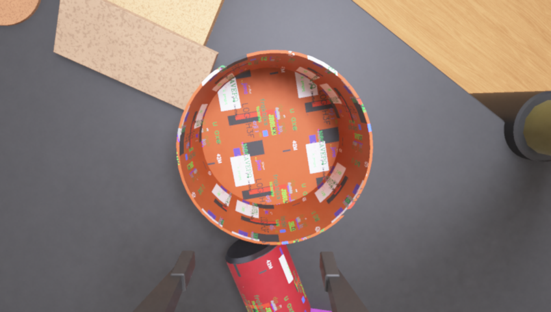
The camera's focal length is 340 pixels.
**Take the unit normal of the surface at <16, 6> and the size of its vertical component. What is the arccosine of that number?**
roughly 0°

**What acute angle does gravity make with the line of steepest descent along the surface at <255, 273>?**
roughly 83°

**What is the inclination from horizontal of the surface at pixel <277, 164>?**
roughly 0°

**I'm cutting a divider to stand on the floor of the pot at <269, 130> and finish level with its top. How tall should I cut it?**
roughly 4.5 in

